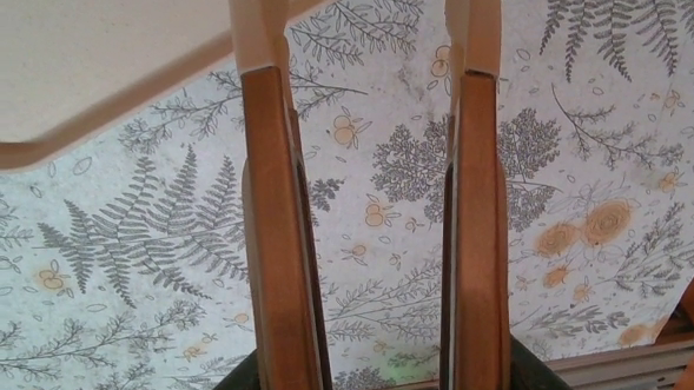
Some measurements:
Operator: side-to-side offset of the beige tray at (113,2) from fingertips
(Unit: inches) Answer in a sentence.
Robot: The lateral shift required before the jaws line up with the beige tray at (113,2) is 4.3 inches to the left.
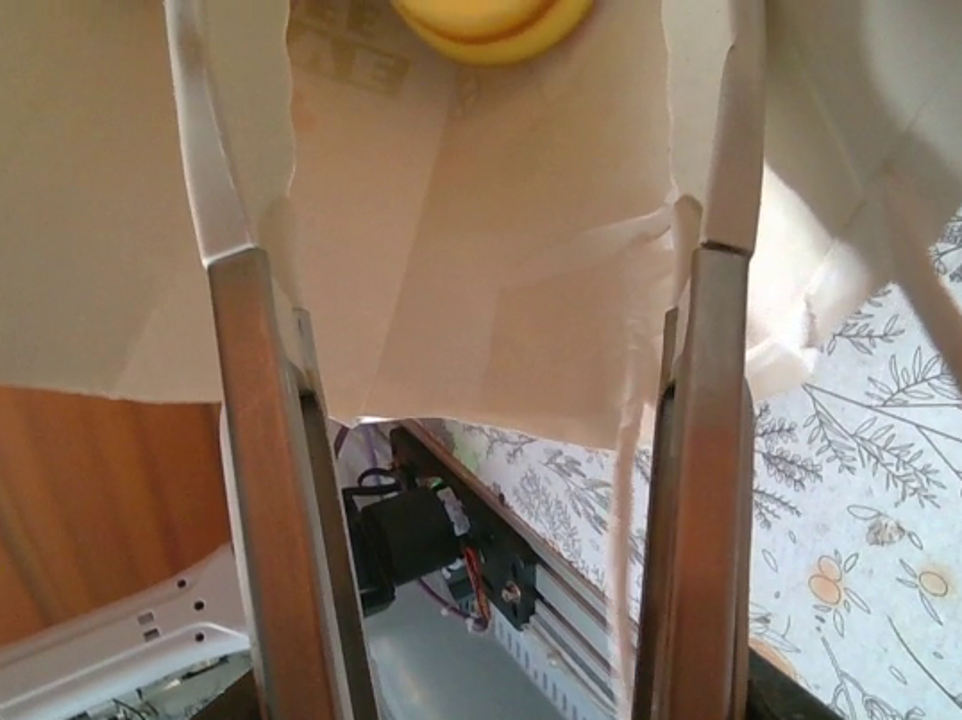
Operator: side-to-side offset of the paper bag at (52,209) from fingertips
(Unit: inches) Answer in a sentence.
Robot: The lateral shift required before the jaws line up with the paper bag at (52,209) is 4.4 inches to the left.
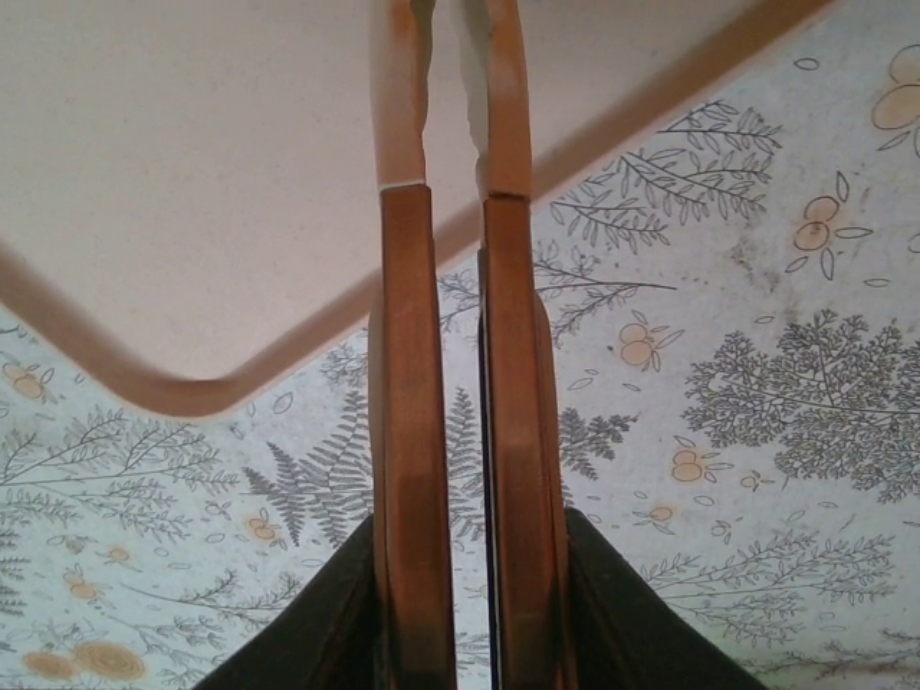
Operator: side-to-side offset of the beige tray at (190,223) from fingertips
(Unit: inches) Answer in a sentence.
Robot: The lateral shift required before the jaws line up with the beige tray at (190,223) is 3.4 inches to the left.
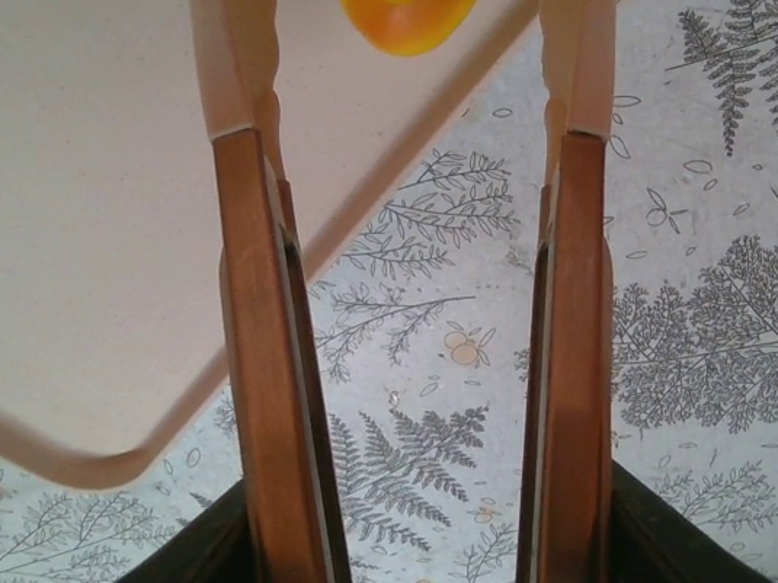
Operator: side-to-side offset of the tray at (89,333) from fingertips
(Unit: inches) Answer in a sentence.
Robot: The lateral shift required before the jaws line up with the tray at (89,333) is 5.1 inches to the left.
